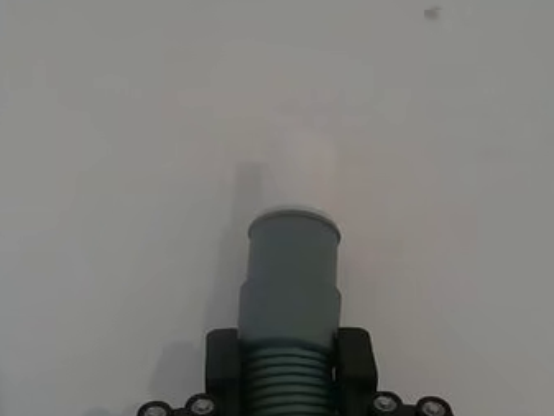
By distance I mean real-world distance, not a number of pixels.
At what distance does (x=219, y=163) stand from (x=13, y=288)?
8.1 cm

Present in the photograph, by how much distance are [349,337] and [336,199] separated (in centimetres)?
6.9

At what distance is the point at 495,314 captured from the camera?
19.5 cm

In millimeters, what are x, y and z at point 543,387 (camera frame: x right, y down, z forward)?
(77, 52, 183)

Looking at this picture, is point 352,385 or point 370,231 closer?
point 352,385

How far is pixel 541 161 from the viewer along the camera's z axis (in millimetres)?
222

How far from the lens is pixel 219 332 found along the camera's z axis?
16.5cm

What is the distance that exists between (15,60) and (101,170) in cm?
6.8

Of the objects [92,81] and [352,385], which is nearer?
[352,385]

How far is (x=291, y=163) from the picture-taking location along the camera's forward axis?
231 millimetres

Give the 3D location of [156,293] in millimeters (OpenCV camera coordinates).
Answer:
(-38, 27, 203)

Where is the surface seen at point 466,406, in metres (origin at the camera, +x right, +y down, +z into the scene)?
(0.054, 0.057, 0.180)

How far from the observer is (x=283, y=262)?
0.174m

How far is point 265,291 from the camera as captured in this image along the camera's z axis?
0.170 meters

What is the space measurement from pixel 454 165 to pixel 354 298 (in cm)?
6.1

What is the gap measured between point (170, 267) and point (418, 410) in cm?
9.6

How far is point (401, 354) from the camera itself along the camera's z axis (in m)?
0.189

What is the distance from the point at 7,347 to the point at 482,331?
14.5cm

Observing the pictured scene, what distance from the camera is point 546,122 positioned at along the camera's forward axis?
23.2cm

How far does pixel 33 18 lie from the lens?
27.3 cm
